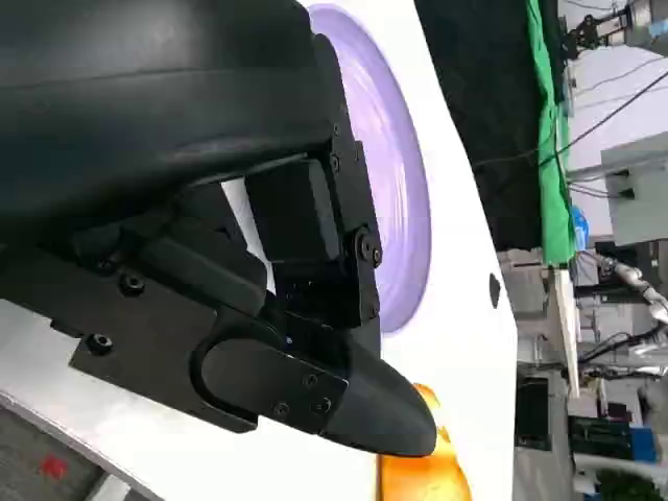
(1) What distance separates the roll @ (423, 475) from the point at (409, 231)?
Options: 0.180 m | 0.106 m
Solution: 0.180 m
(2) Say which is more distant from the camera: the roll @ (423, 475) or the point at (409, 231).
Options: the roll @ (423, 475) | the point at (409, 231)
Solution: the point at (409, 231)
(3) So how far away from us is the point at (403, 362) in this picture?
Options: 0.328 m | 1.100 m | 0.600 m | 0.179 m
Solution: 0.328 m
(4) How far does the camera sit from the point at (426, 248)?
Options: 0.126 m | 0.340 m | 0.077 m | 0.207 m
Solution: 0.340 m
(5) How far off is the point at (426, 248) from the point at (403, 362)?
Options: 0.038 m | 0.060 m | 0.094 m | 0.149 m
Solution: 0.094 m
